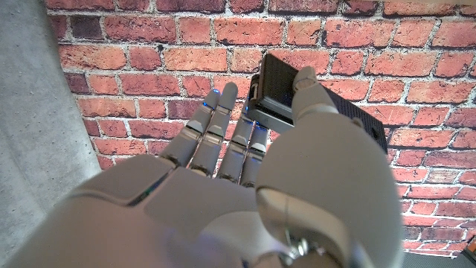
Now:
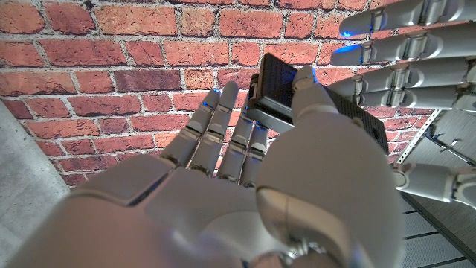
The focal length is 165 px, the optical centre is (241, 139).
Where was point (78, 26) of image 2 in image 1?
[149, 64]
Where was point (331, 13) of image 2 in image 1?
[384, 51]
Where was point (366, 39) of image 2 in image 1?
[429, 76]
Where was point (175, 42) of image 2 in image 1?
[223, 77]
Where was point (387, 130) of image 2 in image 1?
[468, 185]
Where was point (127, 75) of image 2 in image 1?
[178, 104]
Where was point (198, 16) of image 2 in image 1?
[246, 55]
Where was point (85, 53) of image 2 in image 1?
[150, 85]
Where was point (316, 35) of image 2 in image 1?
[366, 72]
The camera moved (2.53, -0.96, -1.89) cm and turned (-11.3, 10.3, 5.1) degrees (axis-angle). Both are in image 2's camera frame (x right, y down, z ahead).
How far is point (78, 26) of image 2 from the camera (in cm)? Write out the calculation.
In image 1: (149, 64)
Lens distortion: small, but non-square pixels can throw off triangulation
Depth ≈ 40.8 cm
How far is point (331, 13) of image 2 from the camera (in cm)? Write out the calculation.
In image 1: (384, 51)
Lens distortion: small, but non-square pixels can throw off triangulation
Depth ≈ 48.3 cm
